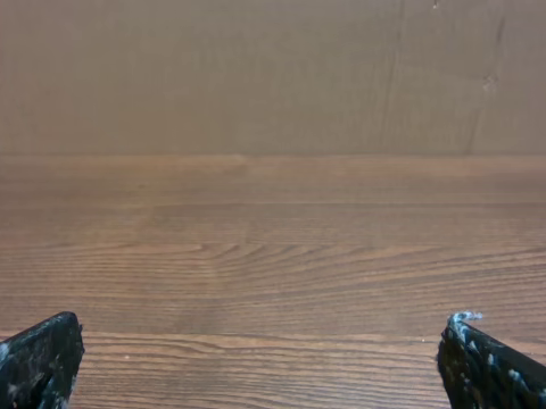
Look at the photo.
Q1. Say which is more distant from the camera: the brown cardboard wall at (264, 68) or point (413, 264).
A1. brown cardboard wall at (264, 68)

Q2. Determine whether point (154, 289) is positioned at a distance of less than 20 cm from the camera. True or false?
A2. false

Q3. Give me the direct distance from point (230, 130) to the brown cardboard wall at (264, 68). In centimetres, please. Leave out the unit.
A3. 11.2

Q4. Check: point (230, 130) nearer than 40 cm to camera? True or false?
A4. false

Q5. For this image, determine the depth of point (501, 64). In centimetres, please. Leave out the unit.
A5. 54.9

Q6. dist point (117, 192) to point (501, 64) in centimetres? Leave out the unit.
A6. 58.7

Q7. Camera distance of point (306, 69) in centimetres? Leave out the unit.
A7. 55.5

Q8. What is the direct line distance between point (306, 69) and point (413, 264) in centimetres? Leave out the unit.
A8. 33.1

